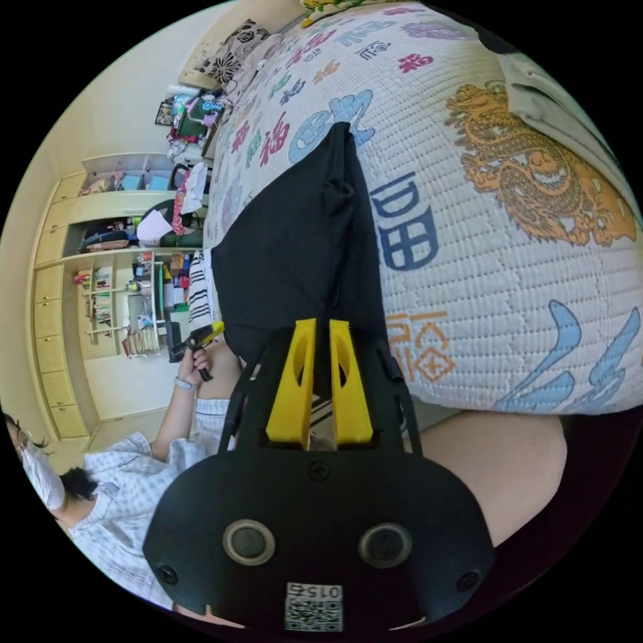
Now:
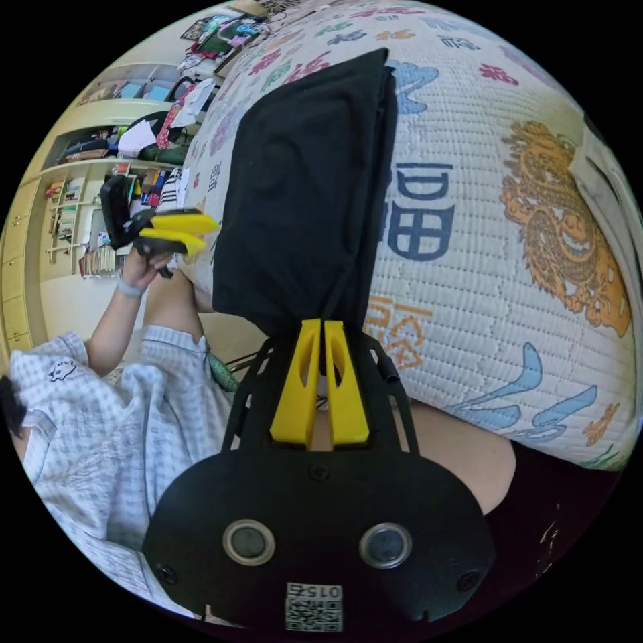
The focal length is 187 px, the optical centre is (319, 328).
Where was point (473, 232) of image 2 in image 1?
[455, 221]
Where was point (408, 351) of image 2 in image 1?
[438, 358]
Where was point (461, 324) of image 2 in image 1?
[478, 311]
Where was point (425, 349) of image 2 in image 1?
[453, 349]
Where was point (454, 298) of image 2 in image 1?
[461, 289]
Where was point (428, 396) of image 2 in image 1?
[474, 398]
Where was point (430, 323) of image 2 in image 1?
[448, 323]
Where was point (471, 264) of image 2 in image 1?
[465, 251]
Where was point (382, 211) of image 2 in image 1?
[373, 239]
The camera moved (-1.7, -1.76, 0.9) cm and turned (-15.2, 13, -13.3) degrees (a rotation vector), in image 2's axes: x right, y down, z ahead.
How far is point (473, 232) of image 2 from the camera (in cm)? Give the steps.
Same point in image 1: (455, 221)
Lens distortion: too large to triangulate
Estimated depth ≈ 11.0 cm
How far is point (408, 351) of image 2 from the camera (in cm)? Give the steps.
Same point in image 1: (438, 358)
Lens distortion: too large to triangulate
Estimated depth ≈ 16.7 cm
